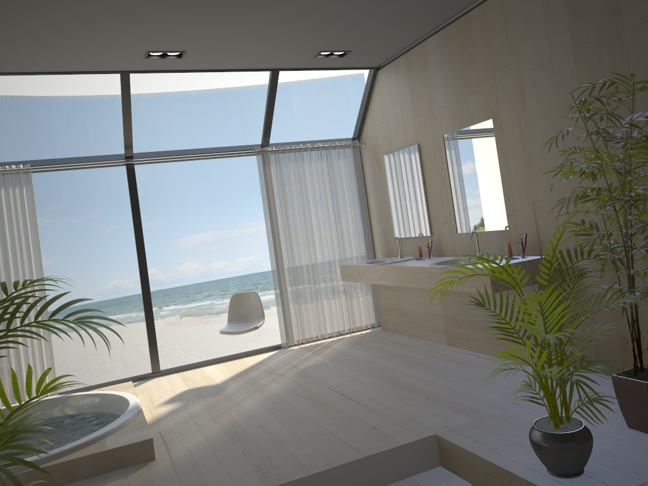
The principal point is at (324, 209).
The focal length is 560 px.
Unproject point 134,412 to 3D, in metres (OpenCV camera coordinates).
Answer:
(-1.25, 1.34, 3.70)

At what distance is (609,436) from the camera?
8.89ft

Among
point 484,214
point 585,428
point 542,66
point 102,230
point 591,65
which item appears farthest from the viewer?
point 102,230

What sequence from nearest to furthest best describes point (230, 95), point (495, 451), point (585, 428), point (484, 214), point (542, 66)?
point (585, 428) → point (495, 451) → point (542, 66) → point (484, 214) → point (230, 95)

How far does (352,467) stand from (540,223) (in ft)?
7.14

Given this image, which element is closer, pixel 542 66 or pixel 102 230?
pixel 542 66

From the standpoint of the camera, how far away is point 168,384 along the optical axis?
497 cm

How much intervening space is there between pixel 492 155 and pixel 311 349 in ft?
8.63

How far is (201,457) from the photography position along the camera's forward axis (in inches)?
125

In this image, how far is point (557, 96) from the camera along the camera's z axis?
372 cm

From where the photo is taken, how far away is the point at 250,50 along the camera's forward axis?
472 cm

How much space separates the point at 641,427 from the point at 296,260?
371 centimetres

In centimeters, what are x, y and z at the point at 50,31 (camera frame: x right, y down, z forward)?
(-185, -120, 379)

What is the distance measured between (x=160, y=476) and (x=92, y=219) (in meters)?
12.9

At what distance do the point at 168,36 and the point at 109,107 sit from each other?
39.4 ft

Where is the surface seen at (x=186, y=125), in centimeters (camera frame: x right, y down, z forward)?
(-385, -236, 1576)

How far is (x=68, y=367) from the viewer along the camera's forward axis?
14140 mm

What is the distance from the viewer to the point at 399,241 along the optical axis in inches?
228

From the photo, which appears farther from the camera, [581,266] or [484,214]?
[484,214]

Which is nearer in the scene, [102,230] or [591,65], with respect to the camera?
[591,65]

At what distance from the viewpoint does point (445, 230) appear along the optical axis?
5039 millimetres

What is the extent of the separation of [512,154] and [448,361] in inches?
66.8

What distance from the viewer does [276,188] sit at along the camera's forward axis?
5.84m
